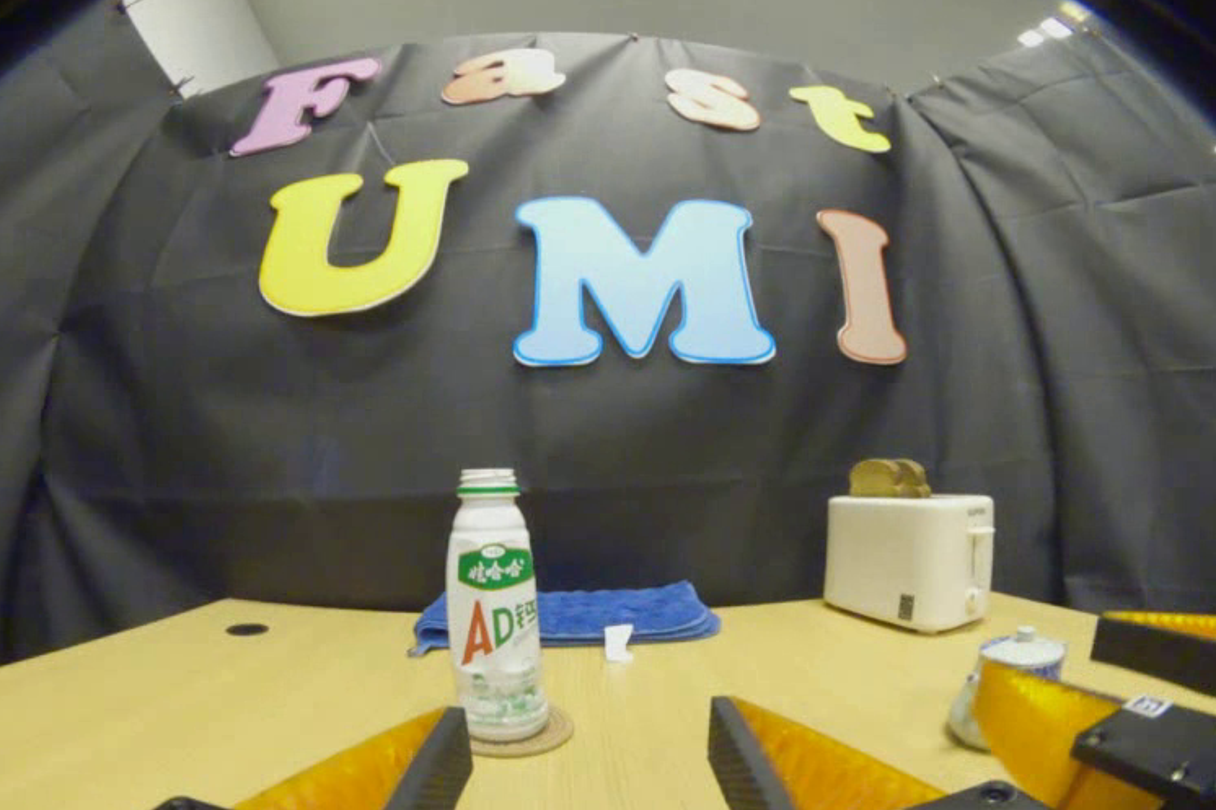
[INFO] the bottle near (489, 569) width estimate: 57 mm.
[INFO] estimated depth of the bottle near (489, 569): 309 mm.
